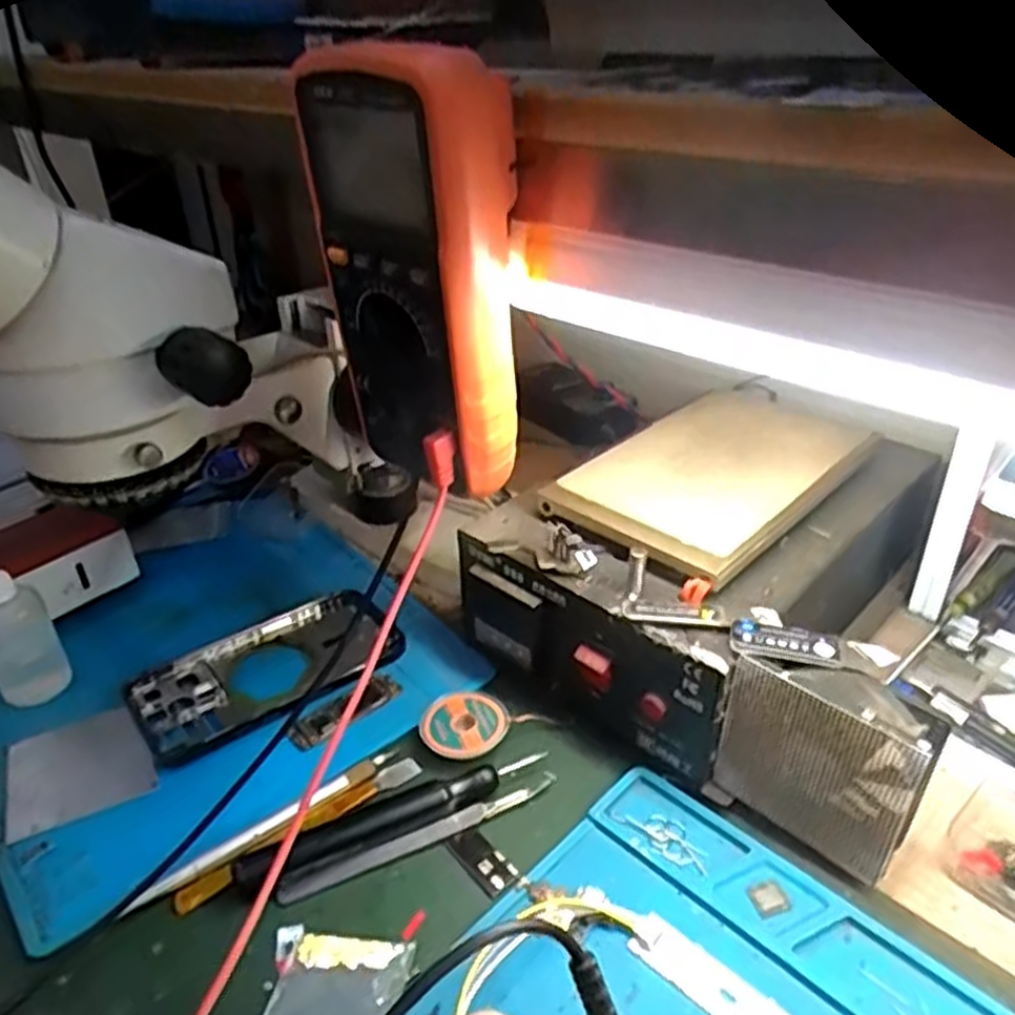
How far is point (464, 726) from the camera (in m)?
0.414
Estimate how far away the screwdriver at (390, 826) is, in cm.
36.9
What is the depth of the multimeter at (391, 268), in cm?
33.6
